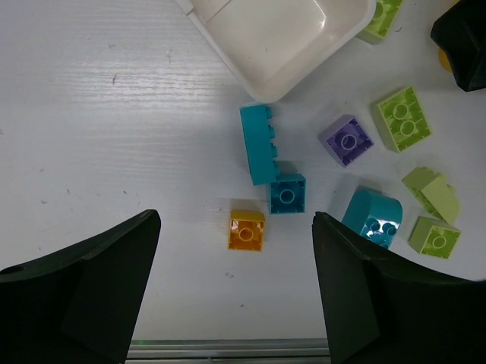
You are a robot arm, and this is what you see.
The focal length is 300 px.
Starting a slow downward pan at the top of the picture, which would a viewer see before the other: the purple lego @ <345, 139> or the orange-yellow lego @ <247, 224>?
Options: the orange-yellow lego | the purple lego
the purple lego

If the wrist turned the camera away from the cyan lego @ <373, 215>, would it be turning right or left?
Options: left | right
left

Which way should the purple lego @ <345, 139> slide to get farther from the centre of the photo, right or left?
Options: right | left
right

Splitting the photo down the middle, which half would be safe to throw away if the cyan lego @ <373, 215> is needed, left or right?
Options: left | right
left

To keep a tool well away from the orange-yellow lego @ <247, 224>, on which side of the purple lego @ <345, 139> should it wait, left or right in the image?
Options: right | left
right

